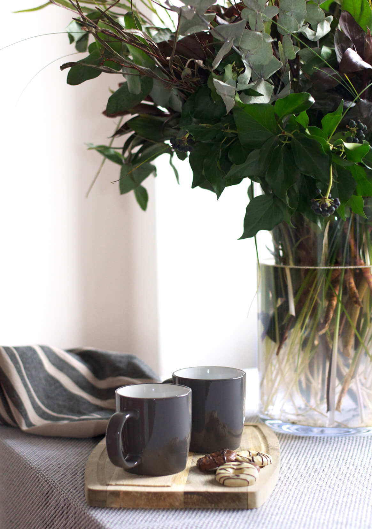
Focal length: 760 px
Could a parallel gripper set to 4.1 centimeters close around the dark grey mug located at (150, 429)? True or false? false
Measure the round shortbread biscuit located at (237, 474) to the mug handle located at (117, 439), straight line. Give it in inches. Around 5.4 inches.
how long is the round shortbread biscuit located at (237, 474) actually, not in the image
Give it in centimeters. Probably 4.7 centimeters.
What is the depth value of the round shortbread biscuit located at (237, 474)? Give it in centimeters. Looks like 83.0 centimeters.
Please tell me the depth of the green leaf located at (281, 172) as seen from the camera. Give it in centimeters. The camera is 88.5 centimeters from the green leaf located at (281, 172).
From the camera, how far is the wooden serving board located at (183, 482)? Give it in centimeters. That's 83.6 centimeters.
